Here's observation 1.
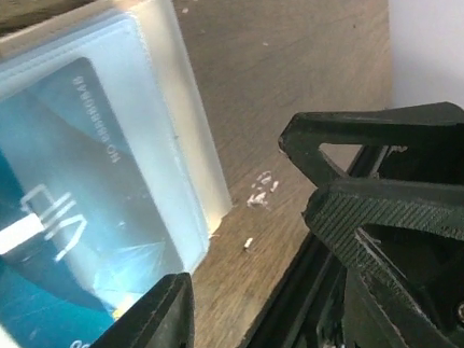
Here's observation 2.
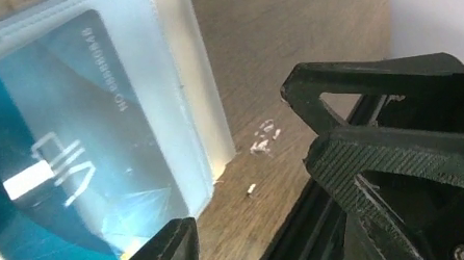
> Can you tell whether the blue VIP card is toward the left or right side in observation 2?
left
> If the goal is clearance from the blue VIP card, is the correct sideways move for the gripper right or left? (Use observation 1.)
right
